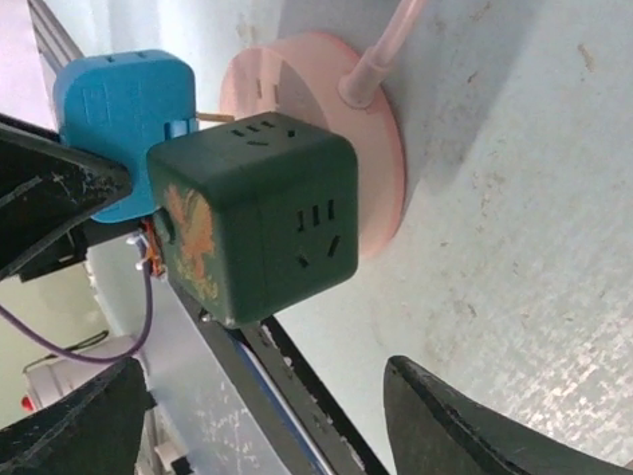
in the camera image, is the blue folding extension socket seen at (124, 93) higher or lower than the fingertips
Higher
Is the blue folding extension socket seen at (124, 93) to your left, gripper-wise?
Yes
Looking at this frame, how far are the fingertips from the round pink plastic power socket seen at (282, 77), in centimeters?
Roughly 12.3 centimeters
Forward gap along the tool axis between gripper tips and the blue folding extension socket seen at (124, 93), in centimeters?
Roughly 11.9 centimeters
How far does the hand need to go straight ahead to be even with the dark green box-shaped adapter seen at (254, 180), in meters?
Roughly 0.059 meters
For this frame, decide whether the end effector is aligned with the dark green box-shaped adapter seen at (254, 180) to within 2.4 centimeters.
Yes
